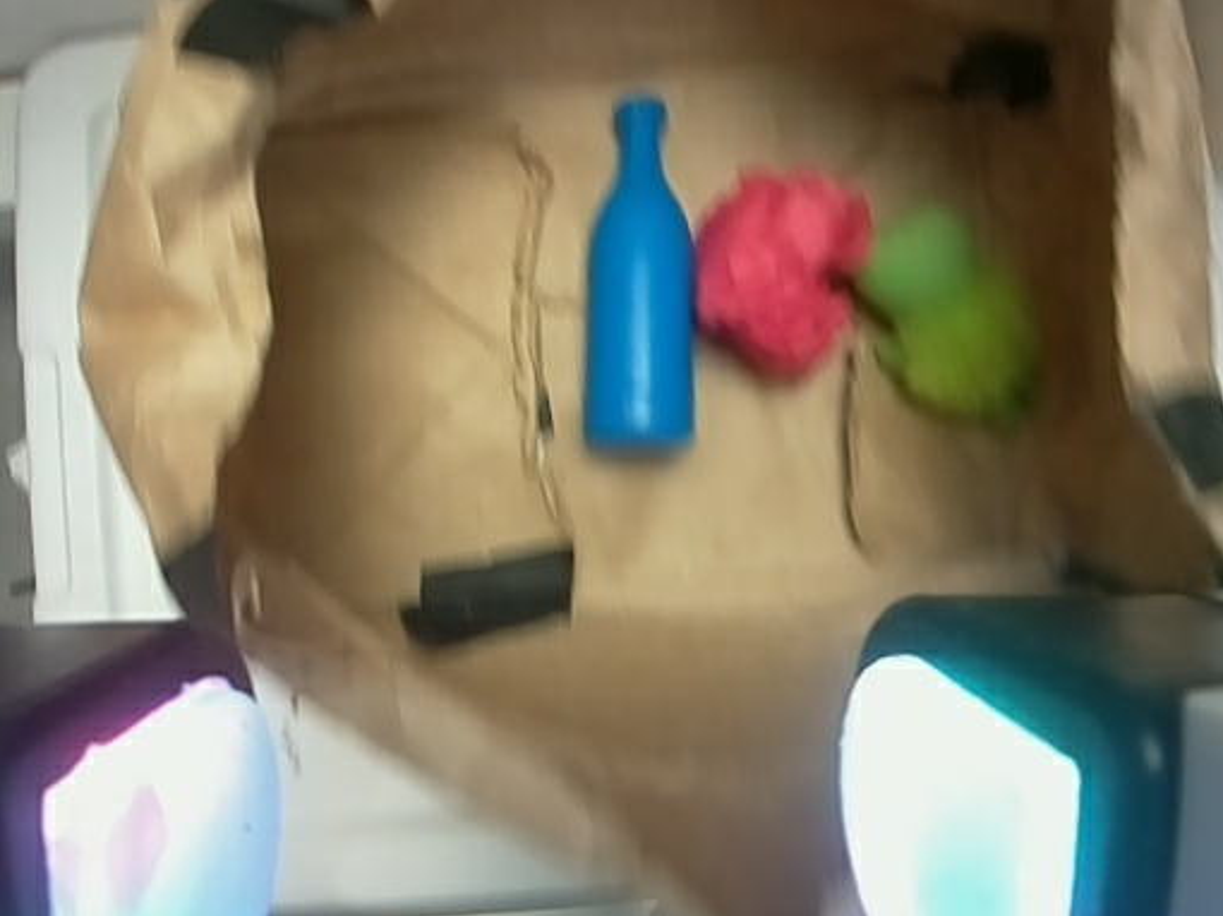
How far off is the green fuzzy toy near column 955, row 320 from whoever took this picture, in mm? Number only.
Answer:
230
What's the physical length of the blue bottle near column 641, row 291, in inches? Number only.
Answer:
4.5
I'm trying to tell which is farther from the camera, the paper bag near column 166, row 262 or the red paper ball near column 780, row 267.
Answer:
red paper ball
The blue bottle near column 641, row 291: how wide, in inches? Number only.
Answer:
1.2
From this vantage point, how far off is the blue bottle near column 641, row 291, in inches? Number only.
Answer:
9.1
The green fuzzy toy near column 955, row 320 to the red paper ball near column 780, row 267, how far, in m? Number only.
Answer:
0.059
